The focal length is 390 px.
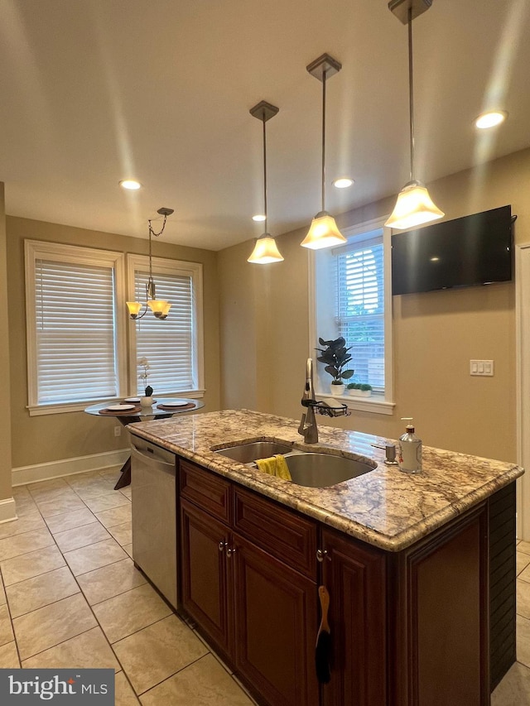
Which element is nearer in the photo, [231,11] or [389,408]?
[231,11]

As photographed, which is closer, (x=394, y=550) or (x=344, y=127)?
(x=394, y=550)

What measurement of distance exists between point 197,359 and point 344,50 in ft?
13.2

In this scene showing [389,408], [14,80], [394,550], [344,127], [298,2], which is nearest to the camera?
[394,550]

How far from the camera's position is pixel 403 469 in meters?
1.48

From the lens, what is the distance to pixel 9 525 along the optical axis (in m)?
3.10

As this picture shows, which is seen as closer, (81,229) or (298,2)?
(298,2)

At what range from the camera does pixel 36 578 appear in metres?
2.42

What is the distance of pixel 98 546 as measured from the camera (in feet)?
9.12

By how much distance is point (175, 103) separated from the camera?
2.11 meters

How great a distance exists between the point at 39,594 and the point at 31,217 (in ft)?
11.1

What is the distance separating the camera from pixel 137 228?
4312 mm

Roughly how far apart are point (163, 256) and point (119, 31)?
3.35 meters

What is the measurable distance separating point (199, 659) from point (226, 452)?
93 centimetres

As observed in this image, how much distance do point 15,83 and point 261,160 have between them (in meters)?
1.47

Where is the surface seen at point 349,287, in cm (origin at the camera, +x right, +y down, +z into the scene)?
(91, -70, 414)

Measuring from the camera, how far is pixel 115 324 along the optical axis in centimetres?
456

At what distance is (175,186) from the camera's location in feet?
10.5

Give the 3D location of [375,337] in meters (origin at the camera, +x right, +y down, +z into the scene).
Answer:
(1.11, -0.16, 3.89)

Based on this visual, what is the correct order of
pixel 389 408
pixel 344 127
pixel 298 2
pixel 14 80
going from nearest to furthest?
pixel 298 2 → pixel 14 80 → pixel 344 127 → pixel 389 408

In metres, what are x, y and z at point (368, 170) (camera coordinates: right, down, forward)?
(0.79, -1.39, 2.96)

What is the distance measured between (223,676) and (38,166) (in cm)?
329

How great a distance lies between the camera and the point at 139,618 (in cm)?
205
